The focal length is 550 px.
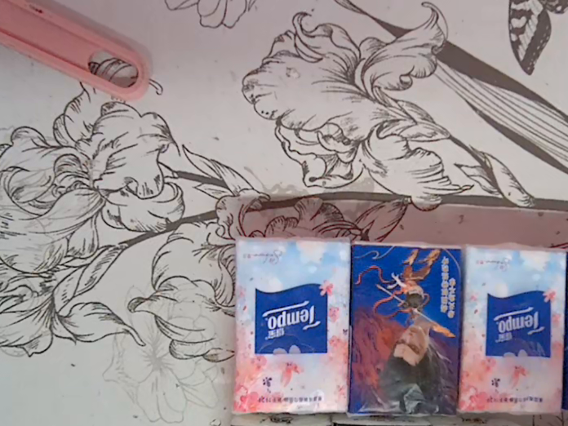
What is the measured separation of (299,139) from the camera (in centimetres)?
28.0

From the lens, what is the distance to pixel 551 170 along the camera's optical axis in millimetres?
285

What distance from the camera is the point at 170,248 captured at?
27.3 cm

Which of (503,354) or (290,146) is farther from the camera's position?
(290,146)

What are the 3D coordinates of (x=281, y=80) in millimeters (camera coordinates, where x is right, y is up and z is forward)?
(0, 60, 283)

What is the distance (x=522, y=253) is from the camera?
24.9cm

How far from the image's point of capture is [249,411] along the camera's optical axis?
24.1 centimetres

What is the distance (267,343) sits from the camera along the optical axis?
0.797 ft

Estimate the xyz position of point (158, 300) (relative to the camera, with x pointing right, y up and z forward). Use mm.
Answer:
(-60, -41, 270)

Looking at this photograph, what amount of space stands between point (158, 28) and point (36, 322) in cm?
14.4

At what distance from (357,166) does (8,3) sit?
17.7 cm

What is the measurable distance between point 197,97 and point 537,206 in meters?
0.182

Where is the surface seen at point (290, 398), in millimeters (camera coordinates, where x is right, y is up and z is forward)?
(3, -79, 242)

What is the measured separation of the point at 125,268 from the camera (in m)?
0.271

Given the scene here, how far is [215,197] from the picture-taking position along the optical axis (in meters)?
0.276

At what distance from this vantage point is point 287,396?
9.51 inches

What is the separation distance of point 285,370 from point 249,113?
0.390ft

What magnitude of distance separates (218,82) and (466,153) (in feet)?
0.426

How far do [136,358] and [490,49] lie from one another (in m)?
0.232

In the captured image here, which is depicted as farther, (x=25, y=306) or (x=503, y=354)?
(x=25, y=306)
